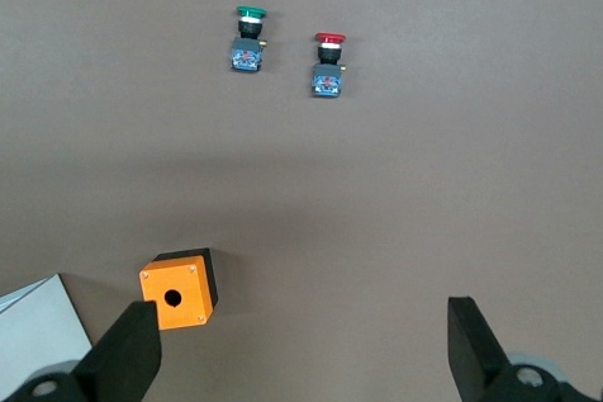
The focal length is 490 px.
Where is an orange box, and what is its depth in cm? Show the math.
Position in the image: (179, 278)
Edges: (173, 253), (185, 326)
Size in the image = √((185 − 173)² + (326 − 253)²) = 74 px
True size ≈ 9.2 cm
Distance = focal length × true size / size in the image = 490 × 9.2 / 74 = 60.9 cm
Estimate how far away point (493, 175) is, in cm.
65.3
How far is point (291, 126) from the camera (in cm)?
64.9
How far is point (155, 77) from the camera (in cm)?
64.4
